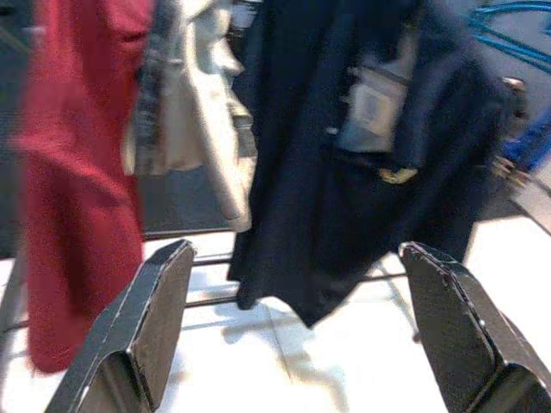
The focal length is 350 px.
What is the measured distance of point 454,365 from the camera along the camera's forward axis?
8.0cm

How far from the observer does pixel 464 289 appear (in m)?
0.081

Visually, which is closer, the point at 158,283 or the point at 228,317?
the point at 158,283

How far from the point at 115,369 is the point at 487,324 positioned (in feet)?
0.244

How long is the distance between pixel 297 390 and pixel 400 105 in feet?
2.300

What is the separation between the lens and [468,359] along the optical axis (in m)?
0.074

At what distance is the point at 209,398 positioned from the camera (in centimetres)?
80.0

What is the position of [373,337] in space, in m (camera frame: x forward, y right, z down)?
(0.964, 0.263, 0.373)

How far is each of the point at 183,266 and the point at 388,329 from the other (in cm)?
101.0

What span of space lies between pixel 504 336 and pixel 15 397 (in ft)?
3.190

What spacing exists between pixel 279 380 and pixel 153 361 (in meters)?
0.869

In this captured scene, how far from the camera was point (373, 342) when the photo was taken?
0.954 meters

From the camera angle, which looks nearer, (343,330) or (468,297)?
(468,297)

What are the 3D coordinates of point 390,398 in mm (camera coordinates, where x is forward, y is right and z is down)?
(861, 278, 485)

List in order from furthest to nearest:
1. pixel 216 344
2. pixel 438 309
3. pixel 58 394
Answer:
pixel 216 344, pixel 438 309, pixel 58 394

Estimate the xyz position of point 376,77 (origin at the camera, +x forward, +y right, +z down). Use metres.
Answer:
(0.456, 0.128, -0.162)

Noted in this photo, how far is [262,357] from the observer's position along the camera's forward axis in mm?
876

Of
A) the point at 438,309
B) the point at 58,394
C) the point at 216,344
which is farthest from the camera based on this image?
the point at 216,344

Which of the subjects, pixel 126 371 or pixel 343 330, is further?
pixel 343 330

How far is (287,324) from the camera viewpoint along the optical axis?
37.13 inches

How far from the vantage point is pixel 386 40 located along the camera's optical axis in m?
0.431

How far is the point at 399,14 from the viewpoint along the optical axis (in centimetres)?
40.8
